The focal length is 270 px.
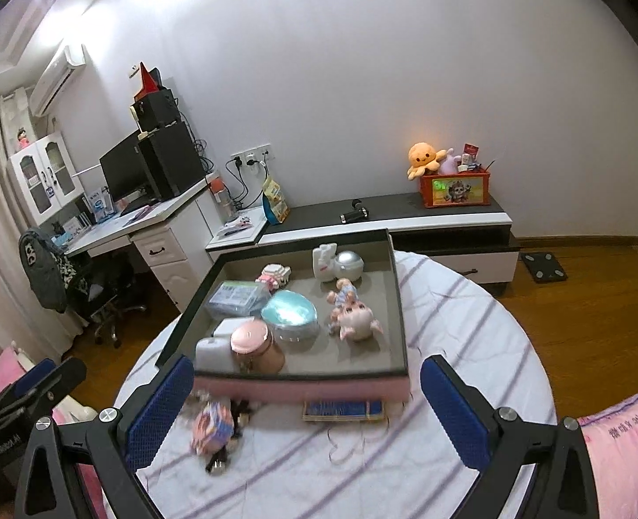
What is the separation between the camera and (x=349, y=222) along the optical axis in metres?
1.190

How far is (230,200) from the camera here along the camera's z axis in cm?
144.2

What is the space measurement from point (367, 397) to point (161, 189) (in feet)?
4.484

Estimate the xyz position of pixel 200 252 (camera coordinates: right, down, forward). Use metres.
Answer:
(-0.590, -0.044, 1.267)

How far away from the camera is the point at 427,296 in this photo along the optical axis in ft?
1.061

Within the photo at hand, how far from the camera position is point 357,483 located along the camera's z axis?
0.549ft

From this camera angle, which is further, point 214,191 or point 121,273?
point 121,273

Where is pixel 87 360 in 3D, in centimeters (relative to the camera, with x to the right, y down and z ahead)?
(-175.1, 73.1, 138.8)

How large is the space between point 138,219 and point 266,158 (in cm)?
73.9

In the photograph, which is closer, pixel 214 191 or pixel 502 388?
pixel 502 388

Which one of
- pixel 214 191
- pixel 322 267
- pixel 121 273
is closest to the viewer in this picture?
pixel 322 267

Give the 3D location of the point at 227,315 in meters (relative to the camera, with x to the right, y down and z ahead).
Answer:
(-0.128, 0.078, 0.359)

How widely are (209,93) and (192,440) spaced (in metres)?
1.523

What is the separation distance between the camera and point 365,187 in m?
1.375

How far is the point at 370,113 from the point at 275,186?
61.8 cm

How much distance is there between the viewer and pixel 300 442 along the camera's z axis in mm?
211

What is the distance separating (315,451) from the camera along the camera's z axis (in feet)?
0.661

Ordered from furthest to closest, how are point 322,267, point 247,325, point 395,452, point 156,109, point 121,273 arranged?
point 121,273 > point 156,109 > point 322,267 > point 247,325 > point 395,452

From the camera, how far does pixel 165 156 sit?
1.111 metres

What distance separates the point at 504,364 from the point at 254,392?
0.258 m

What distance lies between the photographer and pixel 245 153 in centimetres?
136.1

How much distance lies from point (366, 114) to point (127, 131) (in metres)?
1.525

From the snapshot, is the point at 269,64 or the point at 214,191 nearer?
the point at 269,64
